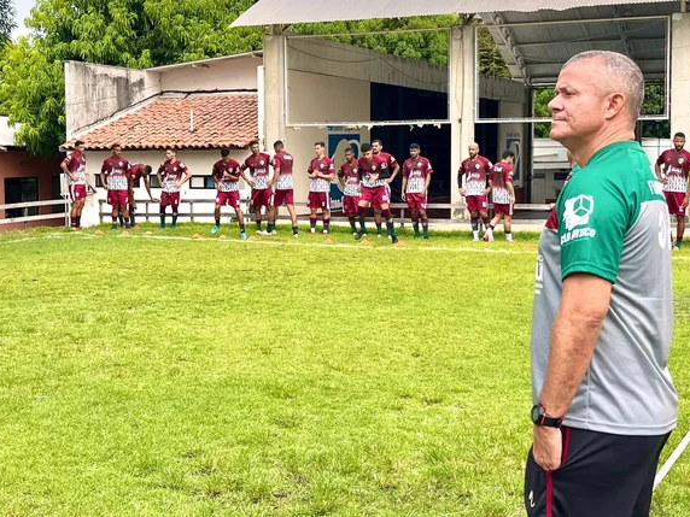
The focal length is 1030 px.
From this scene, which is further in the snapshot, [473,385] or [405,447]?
[473,385]

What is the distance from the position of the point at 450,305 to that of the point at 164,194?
13757mm

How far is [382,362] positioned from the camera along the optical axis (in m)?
9.19

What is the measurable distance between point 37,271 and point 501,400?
10272 mm

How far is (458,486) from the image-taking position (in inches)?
228

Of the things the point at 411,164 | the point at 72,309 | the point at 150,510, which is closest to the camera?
the point at 150,510

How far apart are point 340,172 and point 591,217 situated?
19980mm

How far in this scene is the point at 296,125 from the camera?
86.8 ft

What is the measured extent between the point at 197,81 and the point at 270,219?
13.0 metres

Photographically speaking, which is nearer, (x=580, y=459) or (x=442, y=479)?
(x=580, y=459)

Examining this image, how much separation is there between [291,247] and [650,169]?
55.0ft

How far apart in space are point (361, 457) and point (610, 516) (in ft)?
10.5

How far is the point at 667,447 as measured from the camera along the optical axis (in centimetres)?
653

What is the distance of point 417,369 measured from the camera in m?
8.91

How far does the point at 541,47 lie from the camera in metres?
31.7

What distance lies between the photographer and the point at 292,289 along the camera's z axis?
45.4 feet

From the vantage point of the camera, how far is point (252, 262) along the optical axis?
17220 mm

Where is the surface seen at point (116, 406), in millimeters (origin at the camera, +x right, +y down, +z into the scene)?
(-1668, 1083, 7521)

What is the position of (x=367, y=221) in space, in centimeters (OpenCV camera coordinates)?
(57, -96, 2634)

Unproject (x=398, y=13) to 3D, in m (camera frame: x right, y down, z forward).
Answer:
(1.30, -5.91, 24.87)

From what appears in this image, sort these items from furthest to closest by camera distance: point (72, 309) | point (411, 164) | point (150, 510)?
point (411, 164) → point (72, 309) → point (150, 510)

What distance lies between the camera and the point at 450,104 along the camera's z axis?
991 inches

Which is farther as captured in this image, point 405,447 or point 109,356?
point 109,356
